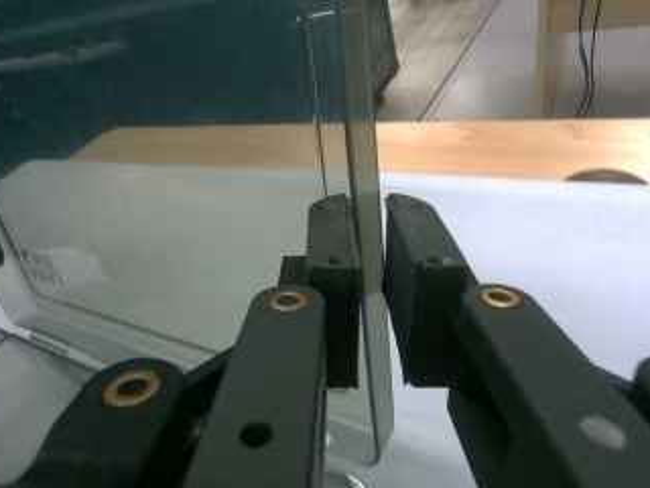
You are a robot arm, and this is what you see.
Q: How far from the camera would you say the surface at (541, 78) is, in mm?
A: Approx. 1339 mm.
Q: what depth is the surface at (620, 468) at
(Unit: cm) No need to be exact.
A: Approx. 4 cm.
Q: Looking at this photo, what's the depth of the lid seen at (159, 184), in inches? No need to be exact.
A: Approx. 7 in.
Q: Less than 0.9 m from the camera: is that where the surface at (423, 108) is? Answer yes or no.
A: No.
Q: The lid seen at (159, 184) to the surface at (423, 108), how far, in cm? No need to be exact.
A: Approx. 178 cm.
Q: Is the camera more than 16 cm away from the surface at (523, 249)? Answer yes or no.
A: Yes.
